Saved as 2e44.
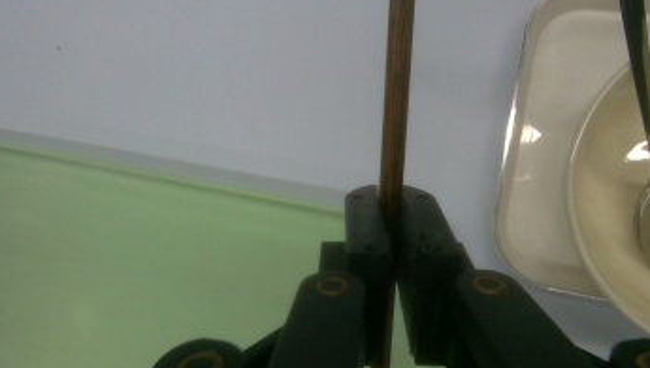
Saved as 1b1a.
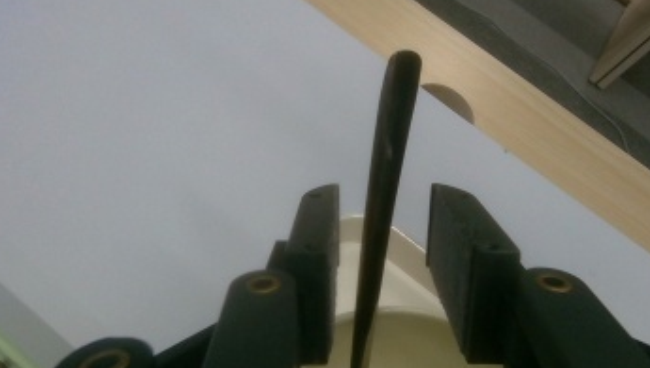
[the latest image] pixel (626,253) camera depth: 238 millimetres.
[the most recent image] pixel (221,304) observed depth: 183 millimetres.
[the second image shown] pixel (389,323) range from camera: 131 millimetres.
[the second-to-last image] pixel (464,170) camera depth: 219 millimetres.
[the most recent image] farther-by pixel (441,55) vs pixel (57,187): 121 millimetres.
